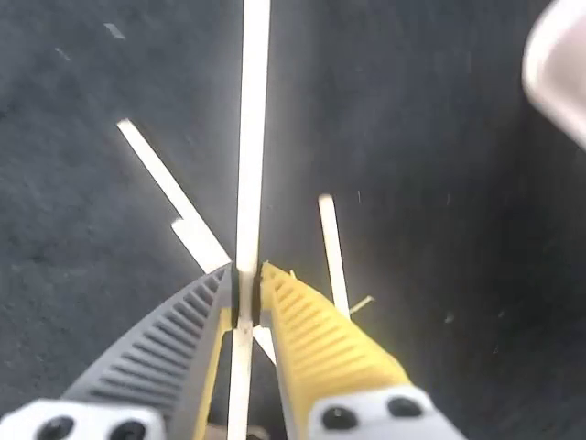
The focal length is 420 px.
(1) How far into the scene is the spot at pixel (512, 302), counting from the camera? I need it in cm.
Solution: ~18.8 cm
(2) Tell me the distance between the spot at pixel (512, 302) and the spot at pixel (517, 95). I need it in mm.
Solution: ~92 mm
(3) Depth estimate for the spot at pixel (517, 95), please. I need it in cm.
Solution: ~15.1 cm
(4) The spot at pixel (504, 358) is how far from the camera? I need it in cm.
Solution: ~20.2 cm
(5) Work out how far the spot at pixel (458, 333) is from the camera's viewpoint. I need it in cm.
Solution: ~19.4 cm
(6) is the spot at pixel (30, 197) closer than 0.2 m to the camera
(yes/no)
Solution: Yes
